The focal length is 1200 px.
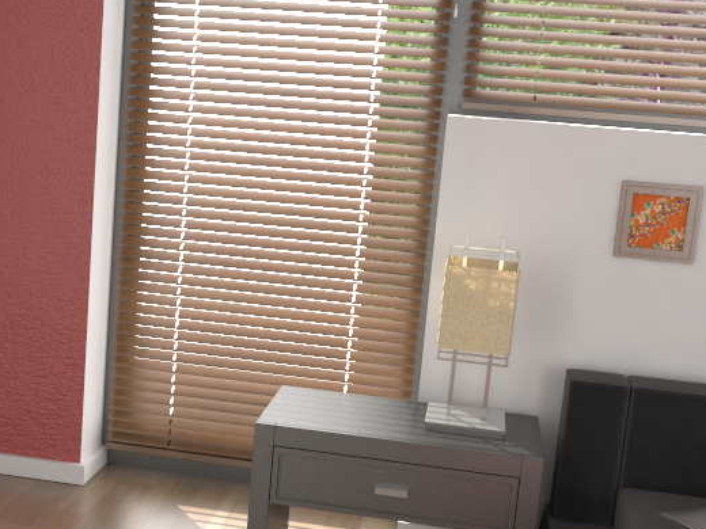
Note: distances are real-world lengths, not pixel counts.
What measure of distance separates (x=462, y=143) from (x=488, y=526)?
1009mm

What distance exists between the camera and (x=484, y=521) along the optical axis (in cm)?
294

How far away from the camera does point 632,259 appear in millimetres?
3245

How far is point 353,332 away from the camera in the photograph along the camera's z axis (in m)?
3.64

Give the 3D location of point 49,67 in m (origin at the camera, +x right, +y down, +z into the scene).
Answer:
(-0.88, -0.57, 3.45)

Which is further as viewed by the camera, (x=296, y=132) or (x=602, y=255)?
(x=296, y=132)

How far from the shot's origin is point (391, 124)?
354 centimetres

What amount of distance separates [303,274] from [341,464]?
82 centimetres

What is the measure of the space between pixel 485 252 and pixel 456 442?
48 cm

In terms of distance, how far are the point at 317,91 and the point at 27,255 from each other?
989 mm

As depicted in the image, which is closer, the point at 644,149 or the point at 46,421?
the point at 644,149

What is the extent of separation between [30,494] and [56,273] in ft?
2.17

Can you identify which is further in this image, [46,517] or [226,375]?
[226,375]

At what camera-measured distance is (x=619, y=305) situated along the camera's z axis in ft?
10.7

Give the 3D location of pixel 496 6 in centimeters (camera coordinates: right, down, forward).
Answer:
(40, -73, 347)

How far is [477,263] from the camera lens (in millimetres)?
3170

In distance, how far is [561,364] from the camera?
10.8 ft

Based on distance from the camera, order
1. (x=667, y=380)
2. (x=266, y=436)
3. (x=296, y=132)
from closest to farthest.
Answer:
1. (x=266, y=436)
2. (x=667, y=380)
3. (x=296, y=132)

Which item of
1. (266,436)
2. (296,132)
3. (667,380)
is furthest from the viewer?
(296,132)

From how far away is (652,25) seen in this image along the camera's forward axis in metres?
3.49

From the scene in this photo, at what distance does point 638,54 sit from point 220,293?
139cm

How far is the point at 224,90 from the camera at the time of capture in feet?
11.7

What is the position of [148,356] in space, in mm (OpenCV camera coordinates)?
(-638, 286, 3718)
